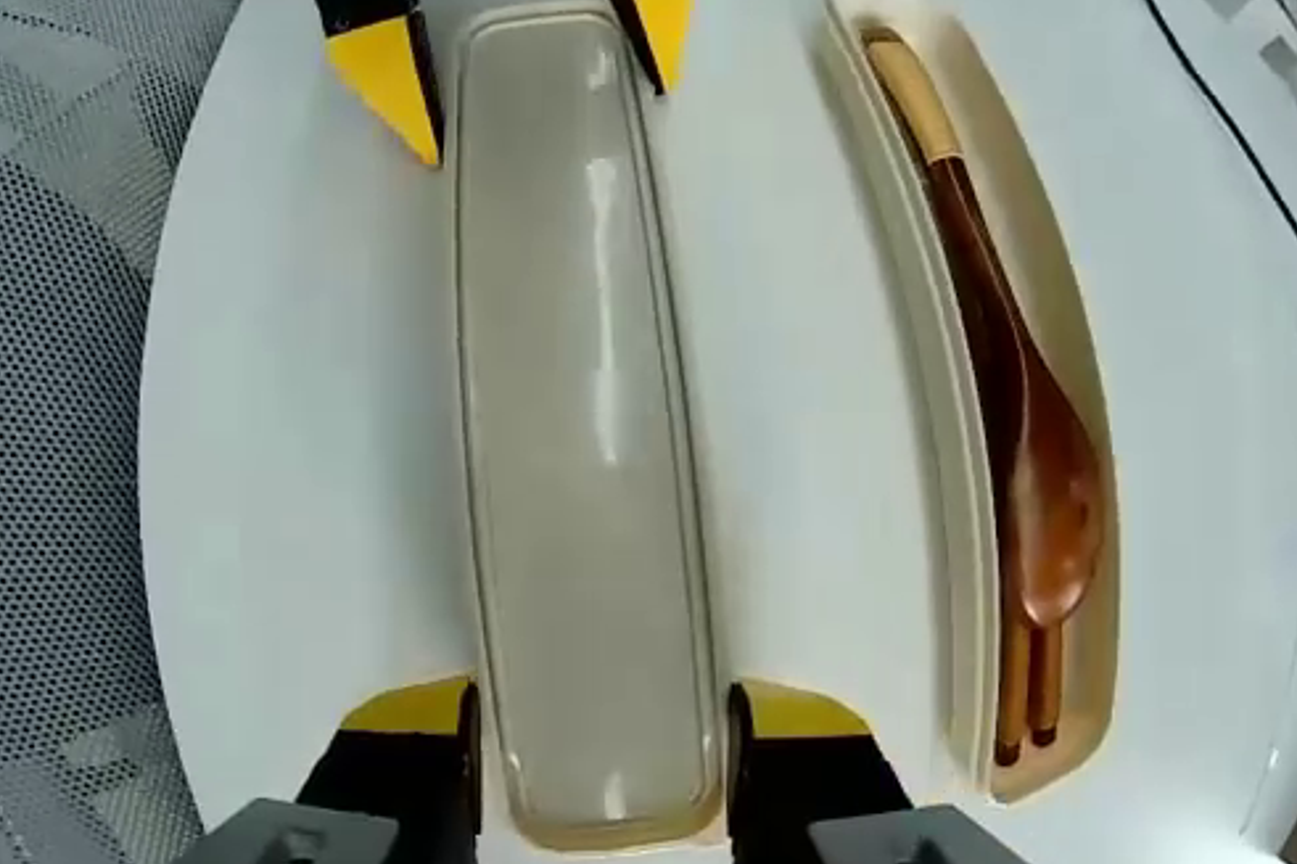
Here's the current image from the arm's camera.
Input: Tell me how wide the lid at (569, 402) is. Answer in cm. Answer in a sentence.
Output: The width of the lid at (569, 402) is 5.3 cm.
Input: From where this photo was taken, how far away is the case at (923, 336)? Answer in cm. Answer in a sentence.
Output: From where the picture was taken, the case at (923, 336) is about 12.1 cm away.
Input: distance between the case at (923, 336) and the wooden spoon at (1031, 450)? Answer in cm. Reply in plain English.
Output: Straight-line distance, the case at (923, 336) to the wooden spoon at (1031, 450): 4.0 cm.
